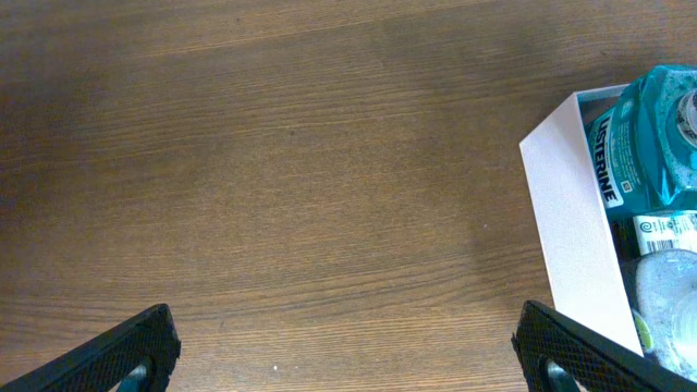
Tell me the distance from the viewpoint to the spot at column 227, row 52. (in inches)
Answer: It's 14.4 inches away.
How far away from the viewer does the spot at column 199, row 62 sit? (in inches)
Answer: Around 14.4 inches.
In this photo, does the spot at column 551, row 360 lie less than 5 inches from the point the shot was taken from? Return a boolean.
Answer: True
